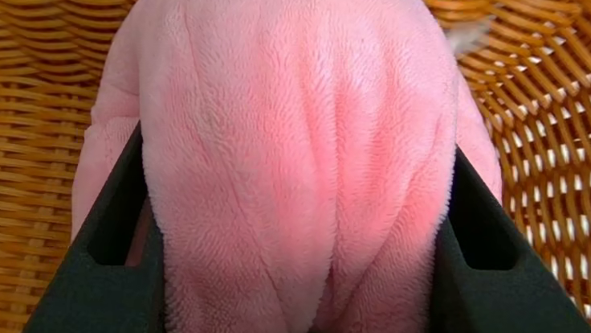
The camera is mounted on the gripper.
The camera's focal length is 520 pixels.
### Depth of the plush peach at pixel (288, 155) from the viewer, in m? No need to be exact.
0.08

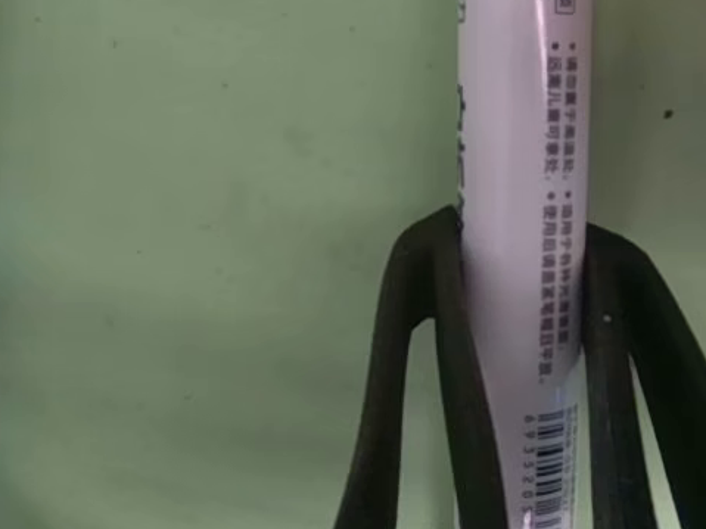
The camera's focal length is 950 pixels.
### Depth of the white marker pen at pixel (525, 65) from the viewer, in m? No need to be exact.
0.13

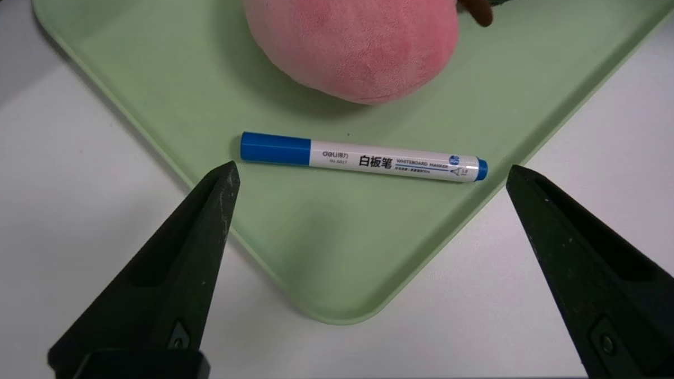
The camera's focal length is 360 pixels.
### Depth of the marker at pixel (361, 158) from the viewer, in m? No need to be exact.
0.21

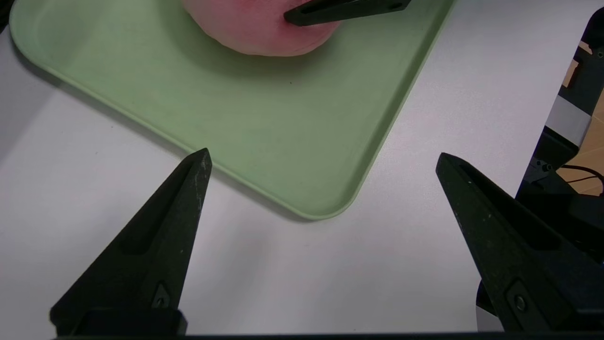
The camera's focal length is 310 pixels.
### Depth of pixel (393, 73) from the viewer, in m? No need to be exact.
0.26

